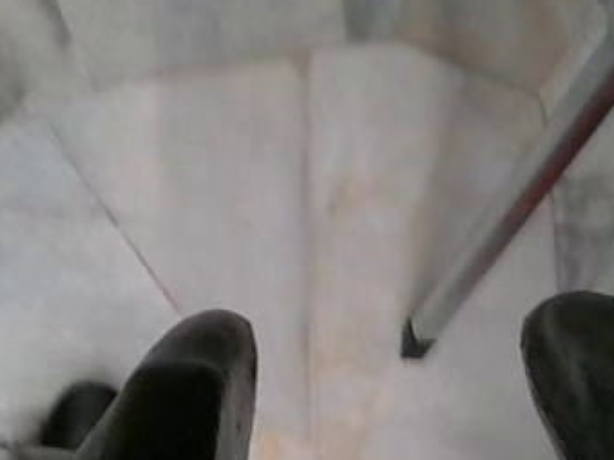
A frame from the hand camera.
Q1. What depth does the camera see the drying rack at pixel [531, 187] at? Give it in centimetres. A rough figure will do. Format: JSON
A1. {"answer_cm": 49}

Q2. Distance of the spot at [211, 75] from the lens? Give it in centimetres. A rough figure will do. Format: JSON
A2. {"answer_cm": 64}

Q3. camera to the spot at [299, 113] distance pls
Give it in centimetres. A rough figure will do. Format: JSON
A3. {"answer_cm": 66}

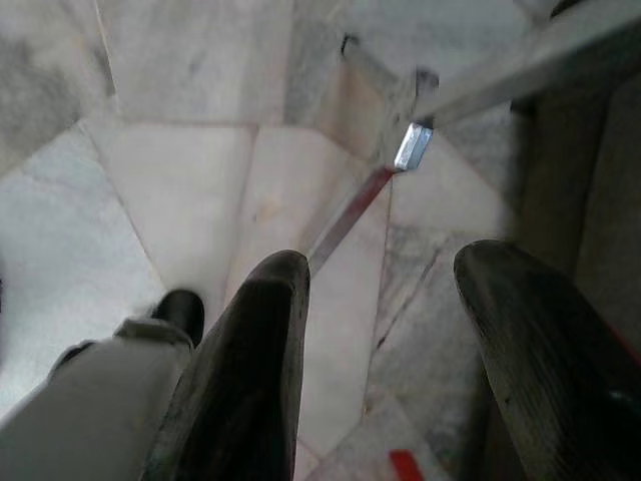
Q4. What depth does the camera see the spot at [71, 182] at? Give it in centimetres. A rough figure will do. Format: JSON
A4. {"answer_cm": 57}

Q5. Distance of the spot at [239, 252] from the lens? Give it in centimetres. A rough figure will do. Format: JSON
A5. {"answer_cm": 62}

Q6. camera to the marble floor at pixel [151, 170] distance pls
Give it in centimetres. A rough figure will do. Format: JSON
A6. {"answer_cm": 59}

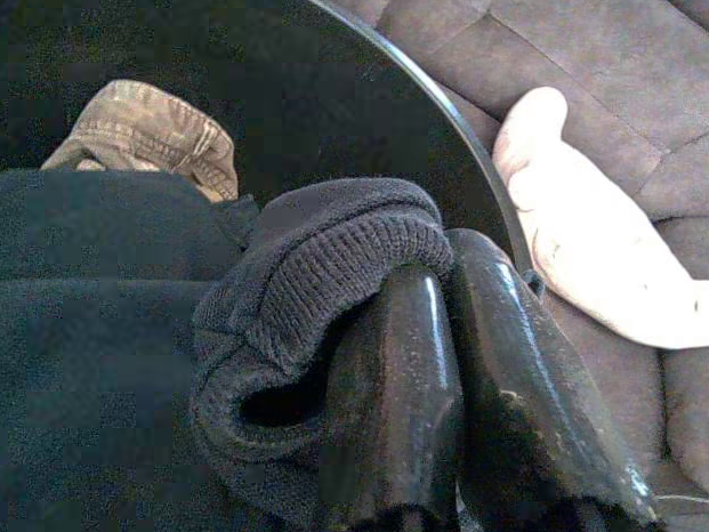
Q7. What depth does the camera see the dark knit garment at pixel [308, 287] at? Give it in centimetres. A rough figure will do. Format: JSON
A7. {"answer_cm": 7}

Q8. Distance of the spot at [50, 413] from the lens? Give it in centimetres. A rough figure will do. Format: JSON
A8. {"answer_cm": 10}

Q9. camera to the tan cloth at pixel [144, 126] distance pls
Give it in centimetres. A rough figure will do. Format: JSON
A9. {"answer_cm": 25}

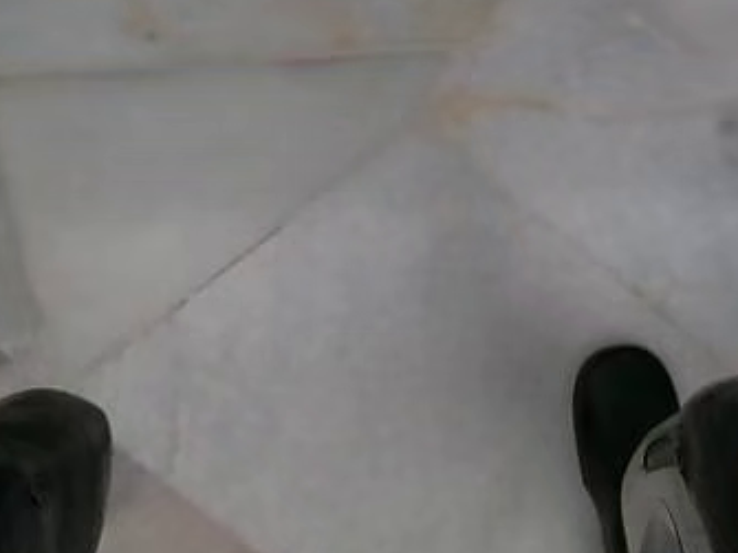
Q10. What depth does the camera see the floor at pixel [289, 236] at? Give it in centimetres. A rough figure will do. Format: JSON
A10. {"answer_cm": 65}

Q11. Distance of the spot at [503, 298] from the lens? Give it in centimetres. A rough figure will do. Format: JSON
A11. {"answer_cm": 63}

Q12. camera to the spot at [47, 9] distance pls
Give it in centimetres. A rough figure will do. Format: JSON
A12. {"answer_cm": 66}

